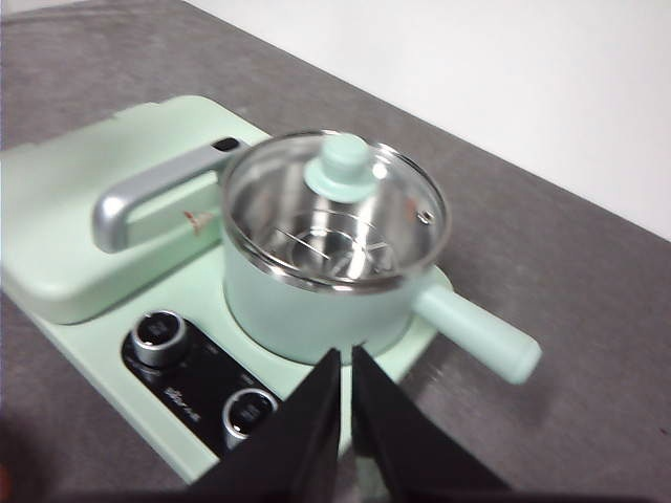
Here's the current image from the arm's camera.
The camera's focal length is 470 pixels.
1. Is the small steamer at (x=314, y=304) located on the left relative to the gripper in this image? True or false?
true
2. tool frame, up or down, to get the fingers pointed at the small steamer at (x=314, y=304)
down
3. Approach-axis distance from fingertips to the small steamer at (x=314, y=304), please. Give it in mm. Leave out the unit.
149
